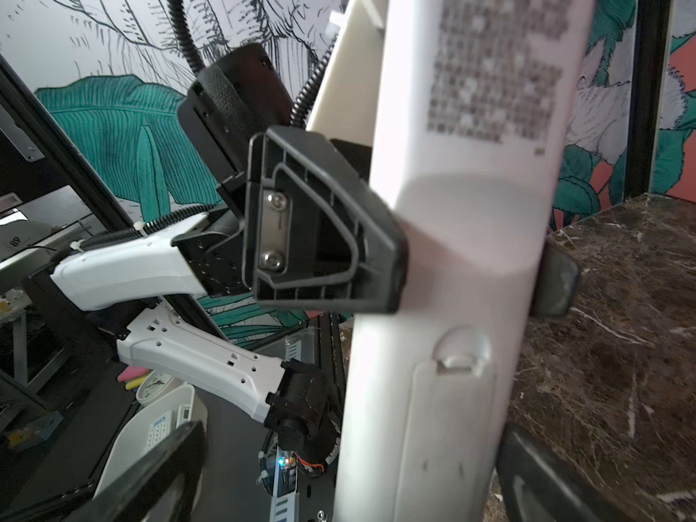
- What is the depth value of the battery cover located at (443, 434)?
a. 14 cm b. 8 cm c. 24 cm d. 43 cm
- b. 8 cm
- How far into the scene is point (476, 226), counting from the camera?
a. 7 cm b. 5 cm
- a. 7 cm
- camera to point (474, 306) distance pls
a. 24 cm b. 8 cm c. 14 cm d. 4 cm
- b. 8 cm
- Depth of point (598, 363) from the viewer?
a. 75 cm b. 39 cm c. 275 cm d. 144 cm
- b. 39 cm
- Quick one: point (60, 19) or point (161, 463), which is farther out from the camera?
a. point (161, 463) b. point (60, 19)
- b. point (60, 19)
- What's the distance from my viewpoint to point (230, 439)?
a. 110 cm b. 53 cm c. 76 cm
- b. 53 cm
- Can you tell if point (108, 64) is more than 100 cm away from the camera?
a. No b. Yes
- a. No
